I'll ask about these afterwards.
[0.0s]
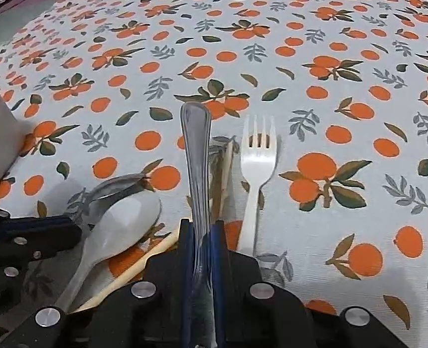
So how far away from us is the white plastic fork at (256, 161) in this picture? 21.0 centimetres
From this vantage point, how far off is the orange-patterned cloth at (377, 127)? 21.9 centimetres
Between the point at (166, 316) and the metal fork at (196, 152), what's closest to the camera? the point at (166, 316)
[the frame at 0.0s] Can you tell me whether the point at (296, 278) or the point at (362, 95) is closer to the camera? the point at (296, 278)
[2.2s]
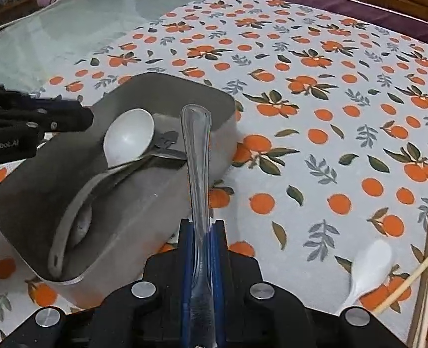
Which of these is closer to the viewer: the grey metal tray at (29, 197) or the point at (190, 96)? the grey metal tray at (29, 197)
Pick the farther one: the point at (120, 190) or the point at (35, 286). the point at (120, 190)
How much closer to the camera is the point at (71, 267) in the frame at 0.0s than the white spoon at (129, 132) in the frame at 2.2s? 10.0 centimetres
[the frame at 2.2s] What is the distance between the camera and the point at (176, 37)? 47.8 centimetres
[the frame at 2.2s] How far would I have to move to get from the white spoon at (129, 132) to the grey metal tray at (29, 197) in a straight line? 11.0 centimetres
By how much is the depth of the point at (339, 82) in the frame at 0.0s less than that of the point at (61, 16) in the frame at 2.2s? 40.0 centimetres
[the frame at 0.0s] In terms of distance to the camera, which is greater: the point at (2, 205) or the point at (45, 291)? the point at (2, 205)
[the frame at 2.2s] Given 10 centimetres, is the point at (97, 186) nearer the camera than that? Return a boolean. false
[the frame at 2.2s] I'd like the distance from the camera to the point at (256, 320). 7.5 centimetres
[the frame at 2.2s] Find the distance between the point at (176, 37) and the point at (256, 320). 48.9 centimetres
